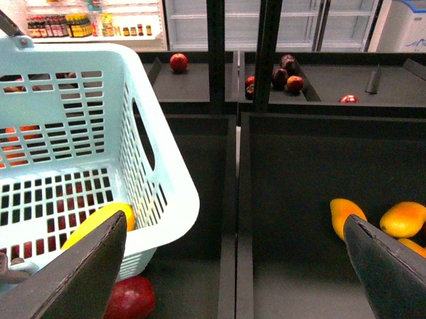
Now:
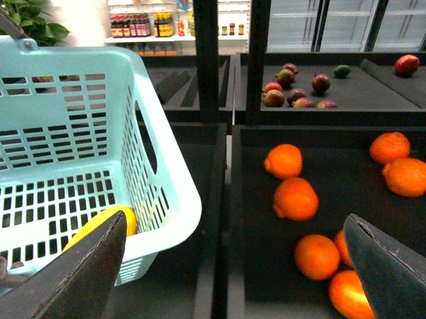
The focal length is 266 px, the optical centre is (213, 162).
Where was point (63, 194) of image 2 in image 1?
[61, 191]
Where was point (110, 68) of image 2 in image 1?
[106, 65]
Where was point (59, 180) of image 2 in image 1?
[57, 178]
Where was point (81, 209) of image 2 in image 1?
[79, 206]
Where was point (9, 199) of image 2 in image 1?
[7, 197]
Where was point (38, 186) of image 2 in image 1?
[36, 184]
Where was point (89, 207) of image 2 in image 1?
[87, 205]
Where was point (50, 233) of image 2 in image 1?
[49, 230]
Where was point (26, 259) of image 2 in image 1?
[25, 256]
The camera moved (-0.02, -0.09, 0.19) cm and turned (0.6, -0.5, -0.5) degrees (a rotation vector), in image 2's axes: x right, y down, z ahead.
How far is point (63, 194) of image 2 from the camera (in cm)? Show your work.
In image 1: (61, 191)
Lens distortion: small
Without the rotation = (61, 191) rotated by (-0.6, 0.5, 0.5) degrees = (64, 192)
Parallax in y = 192 - 194 = -2 px, too small to triangulate
Depth by eye ≈ 40.8 cm
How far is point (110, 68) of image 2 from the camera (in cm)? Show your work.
In image 1: (106, 65)
Lens distortion: small
Without the rotation = (106, 65) rotated by (-0.6, 0.5, 0.5) degrees = (110, 68)
Parallax in x = 110 - 110 = 0 px, too small to triangulate
Depth by eye ≈ 34.6 cm
